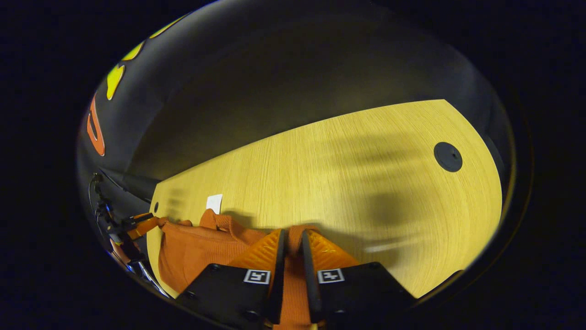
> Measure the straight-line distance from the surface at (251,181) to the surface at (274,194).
approx. 2 in
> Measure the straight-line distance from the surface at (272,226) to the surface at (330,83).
approx. 9 in
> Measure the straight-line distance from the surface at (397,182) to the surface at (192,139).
approx. 14 in
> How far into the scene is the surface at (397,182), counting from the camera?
approx. 6 in
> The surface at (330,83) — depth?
approx. 7 in
